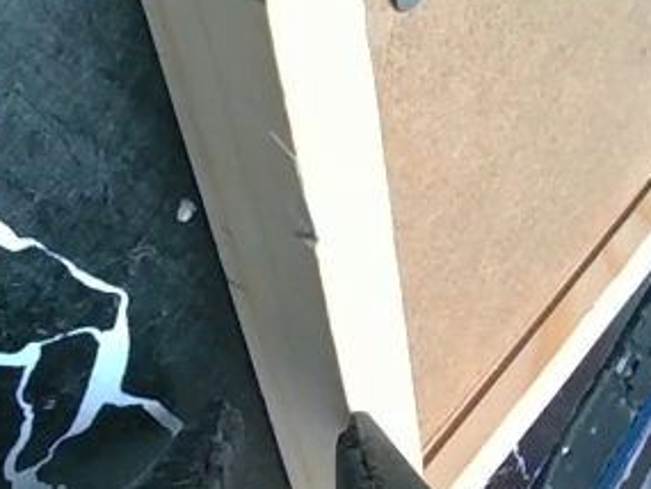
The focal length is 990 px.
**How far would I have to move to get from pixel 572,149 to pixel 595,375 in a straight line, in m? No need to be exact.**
I'd say 0.13 metres.

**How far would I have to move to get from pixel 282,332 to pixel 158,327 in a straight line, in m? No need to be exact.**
I'd say 0.02 metres.

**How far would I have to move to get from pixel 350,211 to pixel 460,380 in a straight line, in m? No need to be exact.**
I'd say 0.09 metres.

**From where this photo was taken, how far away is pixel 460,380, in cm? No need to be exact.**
Maybe 20 centimetres.

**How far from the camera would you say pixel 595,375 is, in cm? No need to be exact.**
Roughly 32 centimetres from the viewpoint.

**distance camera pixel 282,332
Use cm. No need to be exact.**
14 centimetres from the camera.

